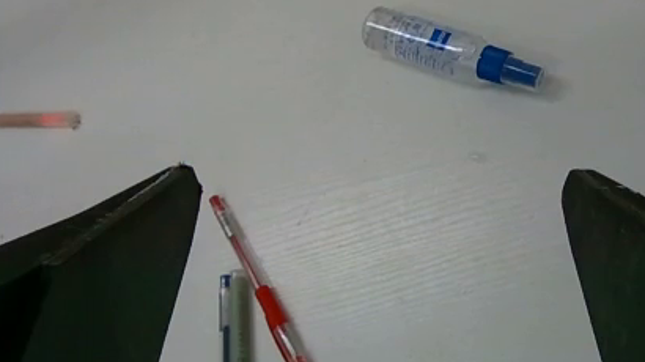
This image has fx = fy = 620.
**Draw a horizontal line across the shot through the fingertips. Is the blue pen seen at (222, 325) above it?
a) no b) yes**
a) no

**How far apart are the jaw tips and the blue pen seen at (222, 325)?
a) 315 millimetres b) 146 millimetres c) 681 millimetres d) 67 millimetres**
a) 315 millimetres

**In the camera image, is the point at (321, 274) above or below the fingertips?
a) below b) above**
a) below

